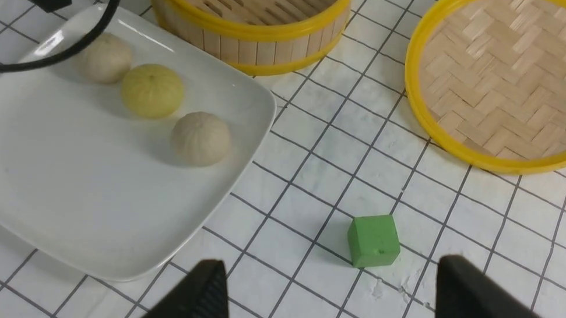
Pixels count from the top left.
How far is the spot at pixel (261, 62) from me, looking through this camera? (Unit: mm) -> ~547 millimetres
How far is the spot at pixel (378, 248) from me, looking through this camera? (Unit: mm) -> ~433 millimetres
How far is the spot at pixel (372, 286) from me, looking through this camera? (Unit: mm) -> ~453 millimetres
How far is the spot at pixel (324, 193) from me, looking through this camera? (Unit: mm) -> ~497 millimetres
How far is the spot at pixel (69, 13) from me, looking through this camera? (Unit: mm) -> ~585 millimetres
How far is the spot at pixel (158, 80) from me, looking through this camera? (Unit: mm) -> ~494 millimetres
